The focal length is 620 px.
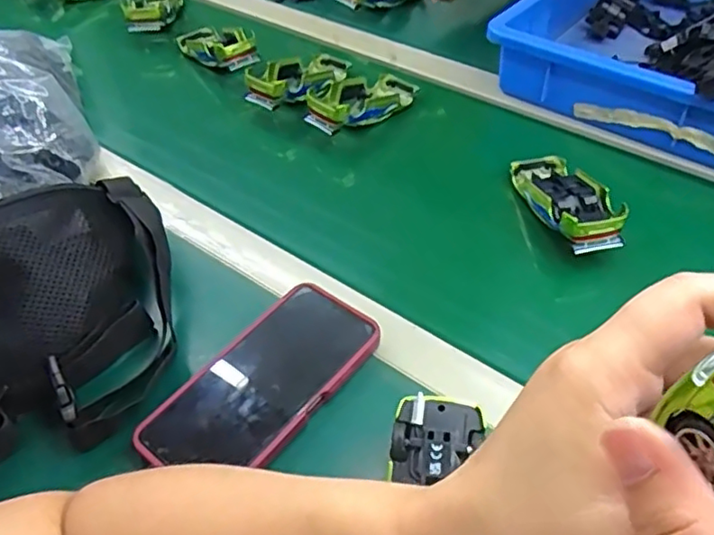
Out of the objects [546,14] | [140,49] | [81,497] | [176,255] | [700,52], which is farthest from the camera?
[140,49]

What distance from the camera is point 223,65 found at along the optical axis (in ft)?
2.35

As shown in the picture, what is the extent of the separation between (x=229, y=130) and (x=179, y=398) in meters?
0.38

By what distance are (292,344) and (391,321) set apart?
0.249 ft

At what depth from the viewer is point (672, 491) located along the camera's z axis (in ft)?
0.44

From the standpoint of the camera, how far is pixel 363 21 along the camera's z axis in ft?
2.64

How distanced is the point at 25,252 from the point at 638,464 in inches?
16.88

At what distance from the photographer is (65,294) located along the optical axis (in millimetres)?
446

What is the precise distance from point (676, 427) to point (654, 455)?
13mm

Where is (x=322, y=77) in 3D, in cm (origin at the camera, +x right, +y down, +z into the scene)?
(-3.8, -20.9, 67.6)

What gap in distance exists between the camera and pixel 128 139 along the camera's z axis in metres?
0.70

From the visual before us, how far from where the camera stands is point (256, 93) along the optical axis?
645 mm

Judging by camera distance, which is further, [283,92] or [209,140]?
[209,140]

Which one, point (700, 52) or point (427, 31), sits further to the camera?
point (427, 31)

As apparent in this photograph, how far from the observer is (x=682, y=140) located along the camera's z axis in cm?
55.9

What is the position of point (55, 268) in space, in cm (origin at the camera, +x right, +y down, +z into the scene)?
(-21.7, 0.1, 45.2)

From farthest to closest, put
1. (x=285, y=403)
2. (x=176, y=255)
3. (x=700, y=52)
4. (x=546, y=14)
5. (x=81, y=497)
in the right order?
1. (x=546, y=14)
2. (x=700, y=52)
3. (x=176, y=255)
4. (x=285, y=403)
5. (x=81, y=497)

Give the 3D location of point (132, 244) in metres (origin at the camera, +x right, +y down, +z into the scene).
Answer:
(-0.178, -0.018, 0.499)

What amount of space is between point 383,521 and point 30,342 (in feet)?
1.05

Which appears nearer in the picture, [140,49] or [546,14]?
[546,14]

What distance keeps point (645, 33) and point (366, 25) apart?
344 millimetres

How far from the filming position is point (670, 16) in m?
0.74

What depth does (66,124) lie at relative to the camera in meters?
0.57
